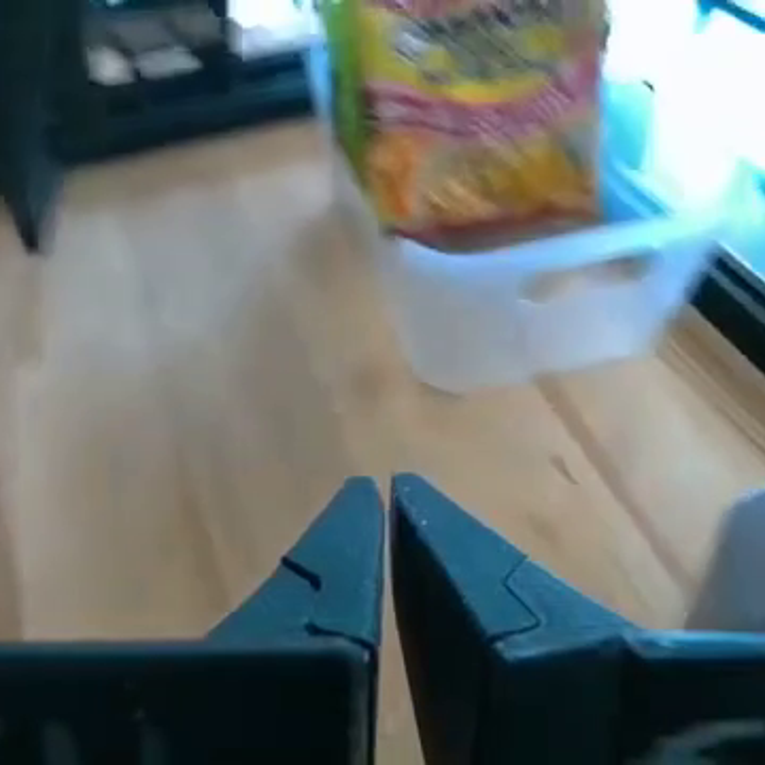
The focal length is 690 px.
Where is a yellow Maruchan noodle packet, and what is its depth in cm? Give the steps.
Pixel: (477, 64)
Opposite edges: (366, 120), (598, 120)
Span in pixels = 598 - 366 = 232 px
Actual span ≈ 11.4 cm
Distance from the camera = focal length · actual span / span in pixels = 690 · 11.4 / 232 = 33.9 cm
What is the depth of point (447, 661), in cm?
7.1
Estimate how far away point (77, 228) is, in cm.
41.0
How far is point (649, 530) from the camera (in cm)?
25.5
